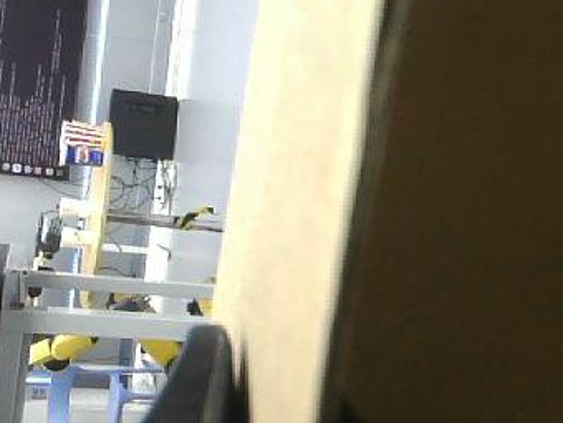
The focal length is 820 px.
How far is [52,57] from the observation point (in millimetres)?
5582

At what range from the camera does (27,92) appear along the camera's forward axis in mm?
5552

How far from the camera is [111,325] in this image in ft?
6.271

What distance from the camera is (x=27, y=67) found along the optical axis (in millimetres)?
5540

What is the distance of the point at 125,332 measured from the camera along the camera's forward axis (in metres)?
1.919

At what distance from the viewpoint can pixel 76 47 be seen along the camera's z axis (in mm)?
5622

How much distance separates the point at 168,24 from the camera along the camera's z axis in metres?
5.800

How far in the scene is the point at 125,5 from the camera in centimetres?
571.4
